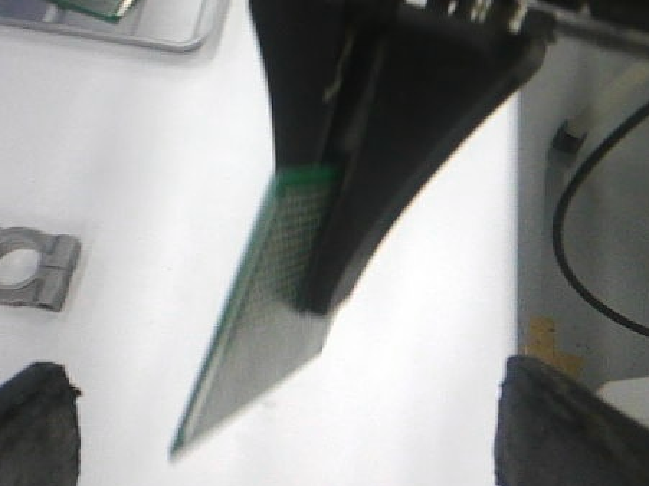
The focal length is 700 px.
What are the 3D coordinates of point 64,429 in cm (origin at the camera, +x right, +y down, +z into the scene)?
(-3.9, 2.8, 10.3)

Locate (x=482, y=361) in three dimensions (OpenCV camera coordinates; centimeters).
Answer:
(7.4, 5.6, 33.9)

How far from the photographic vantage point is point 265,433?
316 mm

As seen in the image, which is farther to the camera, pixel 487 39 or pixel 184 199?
pixel 184 199

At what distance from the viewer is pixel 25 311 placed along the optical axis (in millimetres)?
334

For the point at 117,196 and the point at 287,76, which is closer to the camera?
the point at 287,76

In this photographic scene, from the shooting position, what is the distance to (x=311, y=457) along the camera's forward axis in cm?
31.2

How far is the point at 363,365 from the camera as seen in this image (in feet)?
1.09

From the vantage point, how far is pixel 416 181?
13.6cm

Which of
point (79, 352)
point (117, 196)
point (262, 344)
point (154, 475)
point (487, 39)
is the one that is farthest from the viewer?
point (117, 196)

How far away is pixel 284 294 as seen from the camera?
147 millimetres

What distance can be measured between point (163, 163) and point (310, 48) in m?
0.26

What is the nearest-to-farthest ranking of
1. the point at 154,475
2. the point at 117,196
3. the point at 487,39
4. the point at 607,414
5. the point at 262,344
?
the point at 607,414
the point at 487,39
the point at 262,344
the point at 154,475
the point at 117,196

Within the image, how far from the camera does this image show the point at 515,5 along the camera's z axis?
118mm

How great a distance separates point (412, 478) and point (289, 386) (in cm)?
6.7

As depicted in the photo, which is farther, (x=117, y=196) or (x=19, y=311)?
(x=117, y=196)

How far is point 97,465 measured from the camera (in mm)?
304

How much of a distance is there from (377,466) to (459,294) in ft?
0.31

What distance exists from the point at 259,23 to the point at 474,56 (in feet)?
0.14

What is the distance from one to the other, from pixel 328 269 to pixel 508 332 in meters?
0.22

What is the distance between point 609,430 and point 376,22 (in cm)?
7.7

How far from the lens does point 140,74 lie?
40.7 centimetres

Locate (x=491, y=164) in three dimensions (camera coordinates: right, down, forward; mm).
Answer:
(91, -43, 393)
